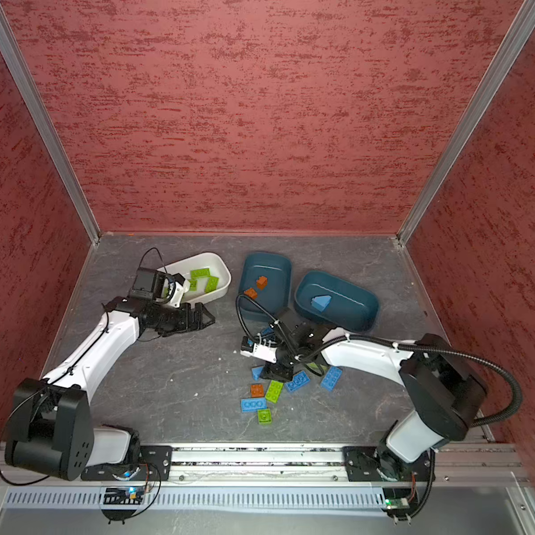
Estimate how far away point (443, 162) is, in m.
1.019
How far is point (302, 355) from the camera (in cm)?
66.7
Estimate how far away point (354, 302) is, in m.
1.053
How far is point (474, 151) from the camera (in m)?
0.936
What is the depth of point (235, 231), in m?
1.284
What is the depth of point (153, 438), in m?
0.789
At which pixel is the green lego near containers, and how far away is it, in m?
(198, 273), 1.124 m
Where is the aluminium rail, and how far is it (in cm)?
(203, 465), 76.1 cm
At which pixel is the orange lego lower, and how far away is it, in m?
(257, 391), 0.850 m
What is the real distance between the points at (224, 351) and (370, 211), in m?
0.748
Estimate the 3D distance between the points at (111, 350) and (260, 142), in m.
0.741
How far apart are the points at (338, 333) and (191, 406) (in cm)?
44.6
